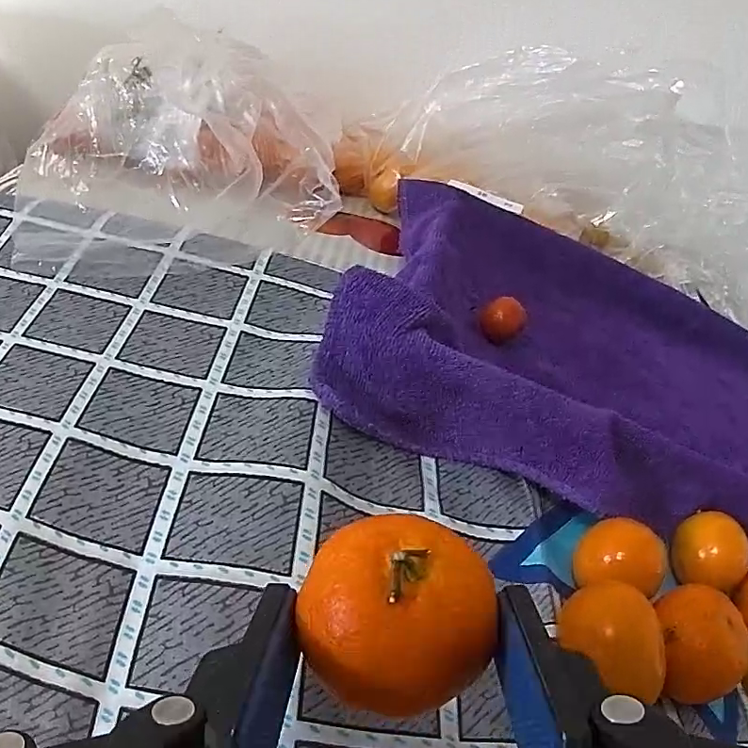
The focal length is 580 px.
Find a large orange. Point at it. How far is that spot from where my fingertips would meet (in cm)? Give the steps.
Where the fingertips would meet: at (395, 603), depth ≈ 13.1 cm
Large orange: at (397, 614), depth ≈ 10.1 cm
Ahead = object depth - fingertip depth = 10.1 - 13.1 = -3.0 cm
Right of the fingertips ≈ 0.0 cm
Down from the fingertips ≈ -0.6 cm
Distance = √(ahead² + right² + down²) = √((-3.0)² + 0.0² + (-0.6)²) = 3.1 cm
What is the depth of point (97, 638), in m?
0.12
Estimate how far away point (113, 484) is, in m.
0.16
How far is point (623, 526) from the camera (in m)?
0.18
